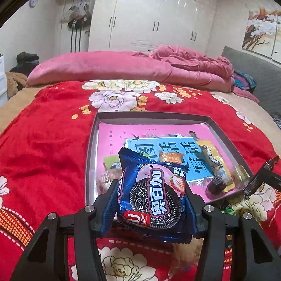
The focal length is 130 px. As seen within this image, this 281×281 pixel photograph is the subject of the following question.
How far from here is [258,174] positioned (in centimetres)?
12.5

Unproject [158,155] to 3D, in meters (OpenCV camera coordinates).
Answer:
(0.035, 0.029, 0.252)

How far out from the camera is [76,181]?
189 millimetres

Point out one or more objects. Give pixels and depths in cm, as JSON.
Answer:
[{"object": "tray", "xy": [91, 155], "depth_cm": 21.0}, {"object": "blue Oreo pack", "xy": [153, 194], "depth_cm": 9.1}]

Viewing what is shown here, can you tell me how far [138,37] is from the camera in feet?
6.44

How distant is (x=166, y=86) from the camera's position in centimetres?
52.1

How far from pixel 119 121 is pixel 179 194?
0.802 ft

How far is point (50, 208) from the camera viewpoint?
0.14 m

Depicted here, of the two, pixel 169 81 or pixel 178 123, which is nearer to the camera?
pixel 178 123

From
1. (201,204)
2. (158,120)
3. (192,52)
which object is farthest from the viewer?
(192,52)

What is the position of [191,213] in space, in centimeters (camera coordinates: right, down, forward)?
(3.2, 4.7, 7.3)

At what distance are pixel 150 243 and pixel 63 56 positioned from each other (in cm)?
85.1

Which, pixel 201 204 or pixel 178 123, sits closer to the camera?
pixel 201 204

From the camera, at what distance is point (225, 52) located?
1509 millimetres

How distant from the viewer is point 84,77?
1.722 feet

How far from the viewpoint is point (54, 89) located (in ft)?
1.34

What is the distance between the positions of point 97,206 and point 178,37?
296.0cm

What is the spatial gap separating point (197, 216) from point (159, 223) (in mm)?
29
